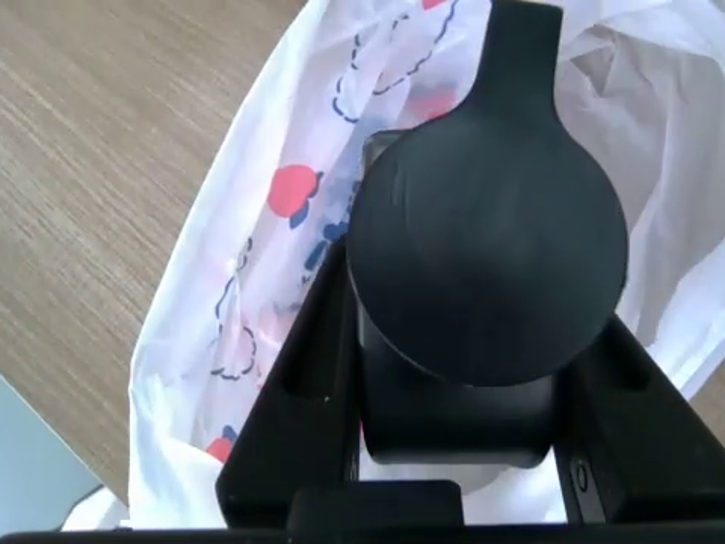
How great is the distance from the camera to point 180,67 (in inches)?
12.52

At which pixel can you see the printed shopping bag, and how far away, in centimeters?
(257,241), 22.9 centimeters

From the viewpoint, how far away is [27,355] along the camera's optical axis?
293 millimetres

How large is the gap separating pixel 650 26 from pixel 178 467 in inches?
11.72

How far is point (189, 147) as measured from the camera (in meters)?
0.304

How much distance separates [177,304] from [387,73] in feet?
0.481

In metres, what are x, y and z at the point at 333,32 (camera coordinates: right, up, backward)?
(-0.011, 0.094, -0.196)

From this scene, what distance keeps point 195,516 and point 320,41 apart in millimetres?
183

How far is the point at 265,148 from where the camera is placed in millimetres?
203

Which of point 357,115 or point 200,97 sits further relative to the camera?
point 200,97

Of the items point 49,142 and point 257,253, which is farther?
point 49,142

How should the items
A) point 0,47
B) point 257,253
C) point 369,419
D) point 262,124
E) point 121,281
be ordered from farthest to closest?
point 0,47 > point 121,281 > point 257,253 > point 262,124 > point 369,419

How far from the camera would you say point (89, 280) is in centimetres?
29.7

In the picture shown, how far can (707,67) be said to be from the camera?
22.6 cm

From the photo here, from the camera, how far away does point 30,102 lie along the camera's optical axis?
0.333 m

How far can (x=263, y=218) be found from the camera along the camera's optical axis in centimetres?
23.0

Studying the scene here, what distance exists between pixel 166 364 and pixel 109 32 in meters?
0.252

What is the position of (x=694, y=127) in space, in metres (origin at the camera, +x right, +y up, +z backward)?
(0.161, 0.070, -0.228)
